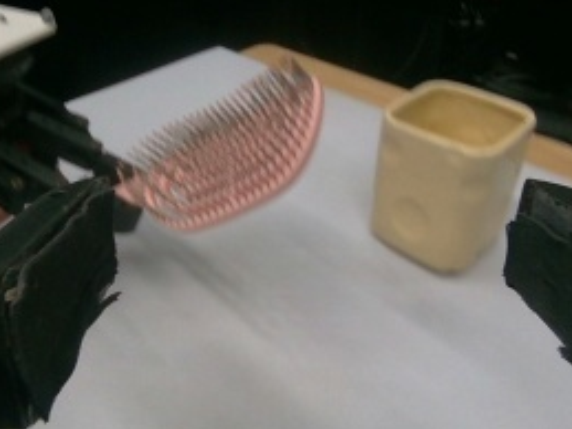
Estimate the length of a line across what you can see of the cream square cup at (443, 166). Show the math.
True size ≈ 13.2 cm
Edges: (415, 259), (469, 86)
Size in pixels = √((469 - 415)² + (259 - 86)²) = 181 px
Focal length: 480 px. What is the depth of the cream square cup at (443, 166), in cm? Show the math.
Depth = focal length × true size / size in pixels = 480 × 13.2 / 181 = 35.0 cm
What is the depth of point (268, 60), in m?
0.725
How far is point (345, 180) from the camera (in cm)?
44.8
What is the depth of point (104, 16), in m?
1.266
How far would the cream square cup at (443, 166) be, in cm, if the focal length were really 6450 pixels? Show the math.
Depth = focal length × true size / size in pixels = 6450 × 13.2 / 181 = 470.4 cm
